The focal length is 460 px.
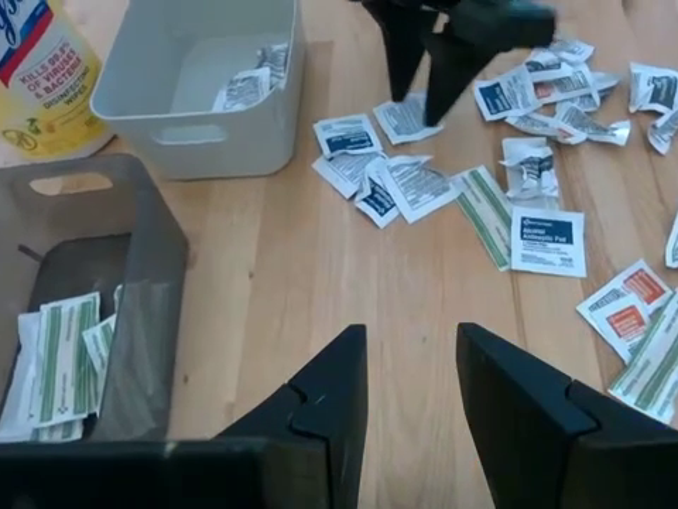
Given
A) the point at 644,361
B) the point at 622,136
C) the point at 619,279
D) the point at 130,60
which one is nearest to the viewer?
the point at 644,361

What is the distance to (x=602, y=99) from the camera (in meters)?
0.370

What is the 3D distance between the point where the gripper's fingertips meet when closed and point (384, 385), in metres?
0.195

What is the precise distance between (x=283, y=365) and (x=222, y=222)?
131 mm

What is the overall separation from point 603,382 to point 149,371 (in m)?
0.281

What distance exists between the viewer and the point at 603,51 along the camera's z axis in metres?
0.398

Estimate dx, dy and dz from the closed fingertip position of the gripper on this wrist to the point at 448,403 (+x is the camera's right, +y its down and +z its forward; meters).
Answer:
(0.052, 0.073, 0.172)

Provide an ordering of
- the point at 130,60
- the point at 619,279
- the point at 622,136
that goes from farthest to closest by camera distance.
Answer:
the point at 130,60
the point at 622,136
the point at 619,279

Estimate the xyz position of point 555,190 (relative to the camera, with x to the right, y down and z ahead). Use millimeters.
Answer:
(158, -47, 324)

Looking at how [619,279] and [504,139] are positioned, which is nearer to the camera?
[619,279]

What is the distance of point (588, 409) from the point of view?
0.063 m

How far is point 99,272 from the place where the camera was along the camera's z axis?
363 millimetres

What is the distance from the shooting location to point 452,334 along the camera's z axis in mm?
300

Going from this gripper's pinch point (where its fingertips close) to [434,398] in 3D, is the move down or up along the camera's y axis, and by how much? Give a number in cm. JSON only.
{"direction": "down", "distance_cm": 7.0}

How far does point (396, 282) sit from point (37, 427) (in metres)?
0.249

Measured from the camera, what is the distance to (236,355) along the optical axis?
317 millimetres

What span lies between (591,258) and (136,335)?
30.1 cm

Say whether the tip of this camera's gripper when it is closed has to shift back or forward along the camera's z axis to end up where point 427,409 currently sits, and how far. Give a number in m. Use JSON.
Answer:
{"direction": "forward", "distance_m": 0.172}

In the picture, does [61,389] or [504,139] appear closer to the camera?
[61,389]

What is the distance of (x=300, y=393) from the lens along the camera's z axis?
0.233ft

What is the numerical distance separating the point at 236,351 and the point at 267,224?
10.3 centimetres

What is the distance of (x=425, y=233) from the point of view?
13.35 inches

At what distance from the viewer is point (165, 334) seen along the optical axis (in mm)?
317

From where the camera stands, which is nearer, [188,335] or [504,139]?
[188,335]

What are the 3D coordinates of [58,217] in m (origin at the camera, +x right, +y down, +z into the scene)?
(-0.214, -0.029, 0.360)

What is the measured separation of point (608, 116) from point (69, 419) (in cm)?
45.3

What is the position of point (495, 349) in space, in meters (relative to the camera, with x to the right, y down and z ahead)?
(0.030, 0.019, 0.087)
